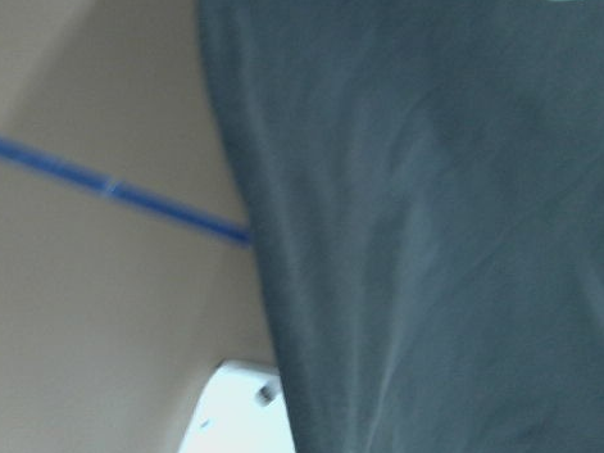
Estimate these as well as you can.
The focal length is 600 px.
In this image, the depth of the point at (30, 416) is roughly 0.34 metres.
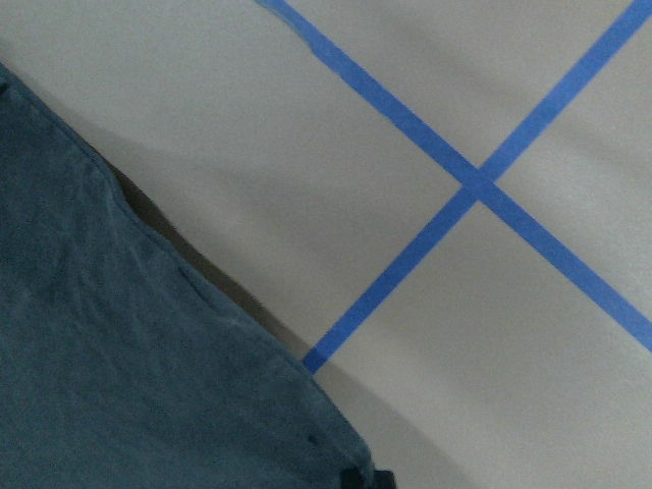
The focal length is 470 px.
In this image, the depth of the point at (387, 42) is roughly 0.22 metres.
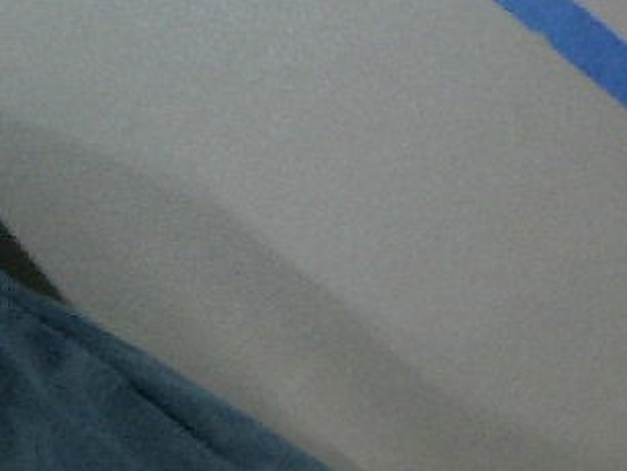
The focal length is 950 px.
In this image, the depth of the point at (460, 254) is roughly 0.20 metres.
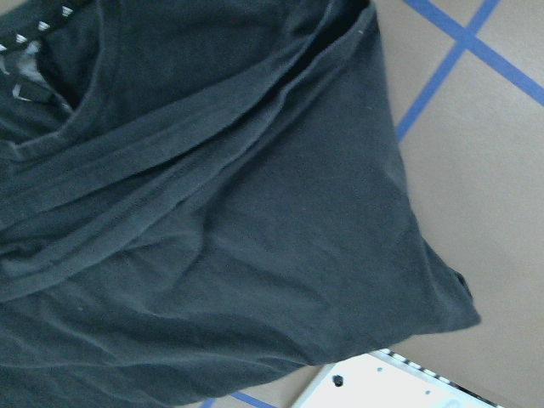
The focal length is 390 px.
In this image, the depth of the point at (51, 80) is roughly 0.28 metres.
